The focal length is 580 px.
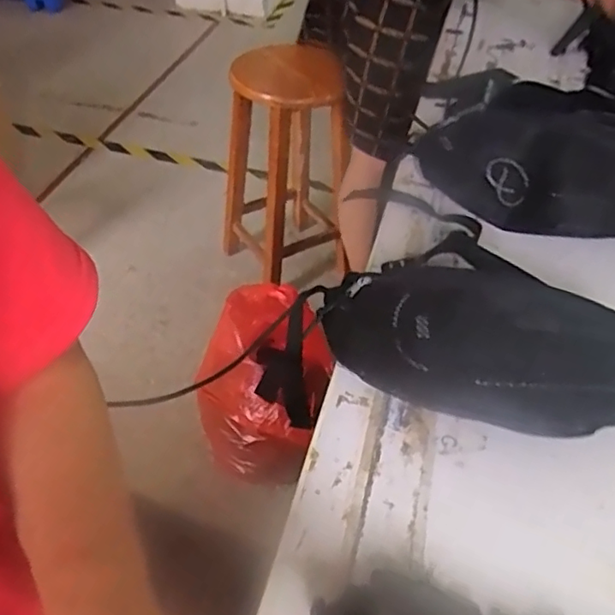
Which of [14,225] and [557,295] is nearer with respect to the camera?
[14,225]

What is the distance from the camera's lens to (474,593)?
40.2cm

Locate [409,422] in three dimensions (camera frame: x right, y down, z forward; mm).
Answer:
(83, 95, 489)

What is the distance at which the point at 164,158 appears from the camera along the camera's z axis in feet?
7.509

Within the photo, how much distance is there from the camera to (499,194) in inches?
28.01

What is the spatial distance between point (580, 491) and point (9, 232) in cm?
42.9

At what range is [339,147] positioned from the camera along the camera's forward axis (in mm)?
1444

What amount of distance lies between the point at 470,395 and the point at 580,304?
12.7cm

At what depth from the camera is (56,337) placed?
287 millimetres

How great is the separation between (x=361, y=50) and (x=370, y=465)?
100.9 centimetres

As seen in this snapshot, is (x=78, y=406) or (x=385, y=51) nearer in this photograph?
(x=78, y=406)

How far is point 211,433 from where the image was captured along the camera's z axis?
126.8 centimetres

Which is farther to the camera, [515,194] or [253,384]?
[253,384]

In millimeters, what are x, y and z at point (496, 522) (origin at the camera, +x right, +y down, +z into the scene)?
(137, 157, 438)

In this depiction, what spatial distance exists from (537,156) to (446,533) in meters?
0.442

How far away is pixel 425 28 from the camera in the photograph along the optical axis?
50.19 inches

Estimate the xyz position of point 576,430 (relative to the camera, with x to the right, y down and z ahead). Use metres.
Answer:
(0.203, 0.094, 0.463)

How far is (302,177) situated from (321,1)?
1.878ft

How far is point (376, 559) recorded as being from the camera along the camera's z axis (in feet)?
1.346

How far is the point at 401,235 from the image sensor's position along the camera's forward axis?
2.222 feet

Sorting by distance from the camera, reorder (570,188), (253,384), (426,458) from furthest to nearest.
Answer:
(253,384) → (570,188) → (426,458)

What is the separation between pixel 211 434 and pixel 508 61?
0.944m

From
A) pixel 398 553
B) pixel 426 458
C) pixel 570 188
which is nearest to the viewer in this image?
pixel 398 553
